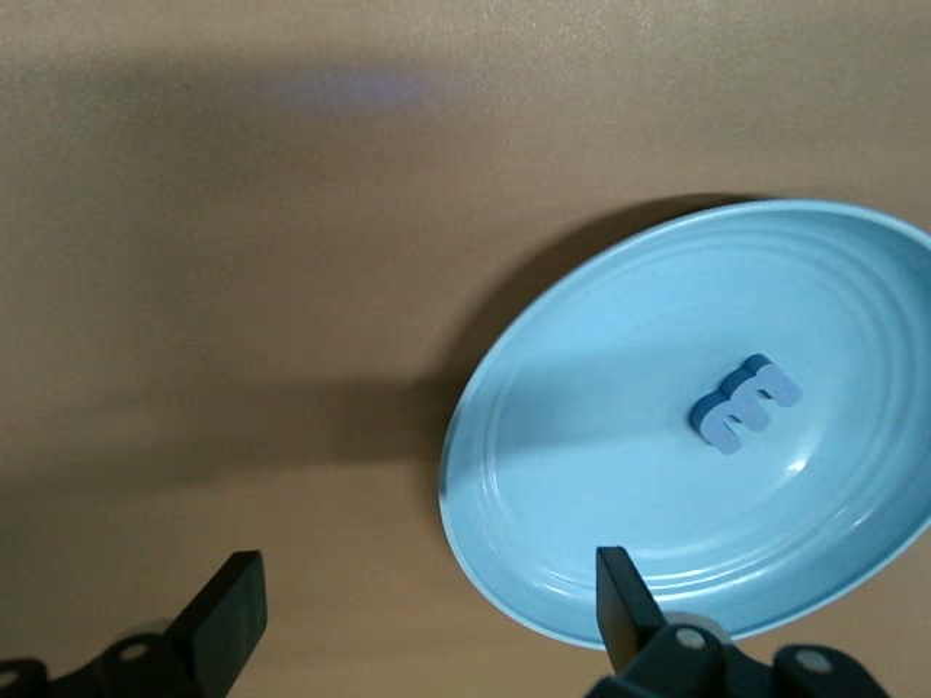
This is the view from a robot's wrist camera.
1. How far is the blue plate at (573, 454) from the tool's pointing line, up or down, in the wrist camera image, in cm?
1.4 cm up
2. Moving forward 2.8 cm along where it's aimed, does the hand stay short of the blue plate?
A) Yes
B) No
A)
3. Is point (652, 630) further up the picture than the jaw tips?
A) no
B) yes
A)
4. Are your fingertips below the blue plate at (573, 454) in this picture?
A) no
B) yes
B)
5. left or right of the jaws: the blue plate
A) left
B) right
B)
